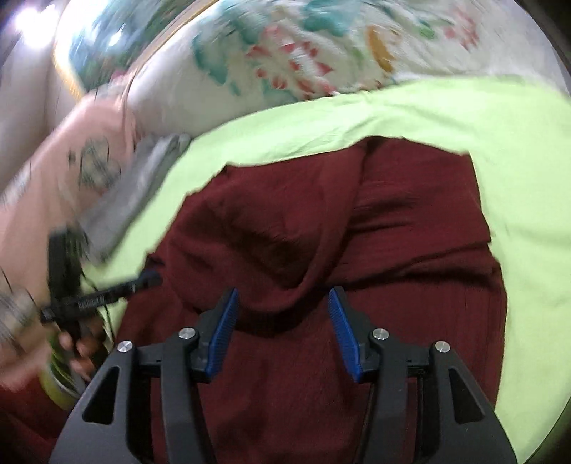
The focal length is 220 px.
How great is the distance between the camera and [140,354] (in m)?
0.061

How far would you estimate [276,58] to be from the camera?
40.1cm

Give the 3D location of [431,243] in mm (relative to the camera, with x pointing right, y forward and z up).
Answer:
(122, 147, -9)

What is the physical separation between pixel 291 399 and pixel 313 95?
0.579 meters

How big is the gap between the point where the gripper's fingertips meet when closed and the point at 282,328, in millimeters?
56

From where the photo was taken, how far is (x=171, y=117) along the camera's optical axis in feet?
1.970

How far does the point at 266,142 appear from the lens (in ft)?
1.413

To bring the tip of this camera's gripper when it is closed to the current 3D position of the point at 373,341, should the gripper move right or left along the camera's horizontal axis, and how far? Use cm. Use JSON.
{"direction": "right", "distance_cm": 3.3}

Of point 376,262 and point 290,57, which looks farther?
point 290,57

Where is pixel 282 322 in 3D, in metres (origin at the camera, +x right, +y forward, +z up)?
(0.001, 0.170, -0.075)

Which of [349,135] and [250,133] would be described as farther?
[250,133]

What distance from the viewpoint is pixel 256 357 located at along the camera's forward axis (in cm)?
15.5

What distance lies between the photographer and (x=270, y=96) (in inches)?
19.48

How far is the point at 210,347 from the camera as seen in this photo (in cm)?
6.8

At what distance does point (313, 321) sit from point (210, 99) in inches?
24.83

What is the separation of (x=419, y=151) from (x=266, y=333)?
277 mm

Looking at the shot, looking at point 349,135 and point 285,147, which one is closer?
point 349,135

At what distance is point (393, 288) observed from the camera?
0.144 metres

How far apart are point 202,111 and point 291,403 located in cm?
70.7

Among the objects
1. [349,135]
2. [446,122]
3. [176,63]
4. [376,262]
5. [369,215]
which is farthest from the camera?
[176,63]

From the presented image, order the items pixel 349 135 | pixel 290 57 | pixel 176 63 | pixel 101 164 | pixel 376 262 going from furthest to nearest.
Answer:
1. pixel 101 164
2. pixel 176 63
3. pixel 290 57
4. pixel 349 135
5. pixel 376 262

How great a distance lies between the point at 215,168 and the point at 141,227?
24.2cm

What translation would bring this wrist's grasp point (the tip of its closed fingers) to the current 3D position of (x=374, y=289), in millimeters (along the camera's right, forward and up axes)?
(70, 23, -7)

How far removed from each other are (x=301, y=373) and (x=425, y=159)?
26.5cm

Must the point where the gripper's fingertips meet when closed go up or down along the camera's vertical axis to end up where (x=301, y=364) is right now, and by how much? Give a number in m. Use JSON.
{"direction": "down", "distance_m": 0.058}

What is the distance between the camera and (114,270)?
0.407m

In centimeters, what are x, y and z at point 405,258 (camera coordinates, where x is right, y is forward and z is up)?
(9.7, 15.0, -2.0)
